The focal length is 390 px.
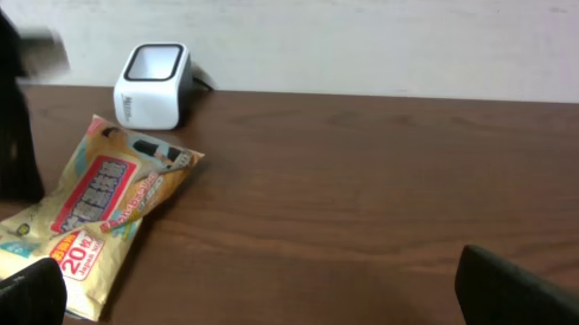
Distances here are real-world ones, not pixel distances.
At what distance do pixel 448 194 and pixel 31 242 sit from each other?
1.220 ft

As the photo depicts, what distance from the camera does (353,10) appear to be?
527 millimetres

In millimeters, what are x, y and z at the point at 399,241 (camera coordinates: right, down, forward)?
(92, 67, 338)

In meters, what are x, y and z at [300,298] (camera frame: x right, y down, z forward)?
(0.007, 0.100, 0.289)

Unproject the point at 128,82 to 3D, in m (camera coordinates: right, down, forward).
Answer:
(-0.208, -0.104, 0.474)

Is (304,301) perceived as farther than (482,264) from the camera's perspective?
Yes

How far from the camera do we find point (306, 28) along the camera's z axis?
54.6 cm

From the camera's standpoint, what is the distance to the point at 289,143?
47.3 centimetres

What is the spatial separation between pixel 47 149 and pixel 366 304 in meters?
0.419

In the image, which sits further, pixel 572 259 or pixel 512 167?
pixel 512 167

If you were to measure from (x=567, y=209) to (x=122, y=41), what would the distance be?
0.605 meters

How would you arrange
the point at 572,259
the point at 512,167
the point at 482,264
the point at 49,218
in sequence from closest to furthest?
the point at 482,264, the point at 49,218, the point at 572,259, the point at 512,167

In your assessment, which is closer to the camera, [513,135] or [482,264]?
[482,264]

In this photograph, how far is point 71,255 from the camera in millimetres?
266

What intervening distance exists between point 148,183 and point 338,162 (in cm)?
21.0

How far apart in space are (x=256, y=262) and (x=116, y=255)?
0.359ft

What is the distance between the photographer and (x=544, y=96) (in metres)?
0.570

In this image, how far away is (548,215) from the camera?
36.9cm

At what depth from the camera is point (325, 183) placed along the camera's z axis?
0.407 m

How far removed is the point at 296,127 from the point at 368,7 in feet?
0.626

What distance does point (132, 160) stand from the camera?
341mm

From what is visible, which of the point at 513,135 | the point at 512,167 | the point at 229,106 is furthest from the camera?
the point at 229,106

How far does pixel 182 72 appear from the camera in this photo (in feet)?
1.622
